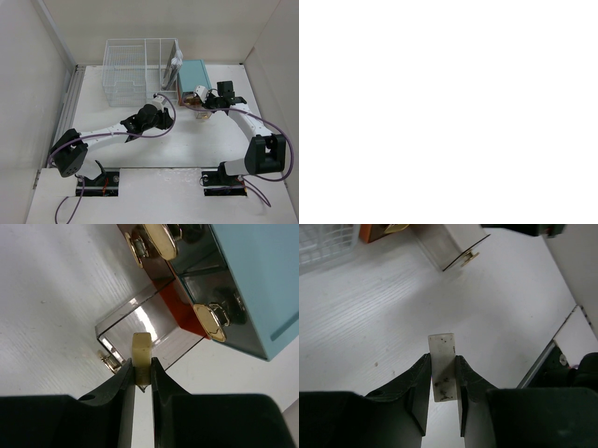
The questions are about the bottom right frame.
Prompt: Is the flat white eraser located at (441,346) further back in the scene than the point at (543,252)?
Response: No

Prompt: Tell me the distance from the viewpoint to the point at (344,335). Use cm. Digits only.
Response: 24

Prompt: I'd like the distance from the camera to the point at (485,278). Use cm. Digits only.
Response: 38

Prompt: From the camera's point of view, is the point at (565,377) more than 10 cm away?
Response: Yes

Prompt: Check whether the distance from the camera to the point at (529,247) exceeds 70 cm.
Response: No

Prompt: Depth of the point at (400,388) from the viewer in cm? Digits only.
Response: 8

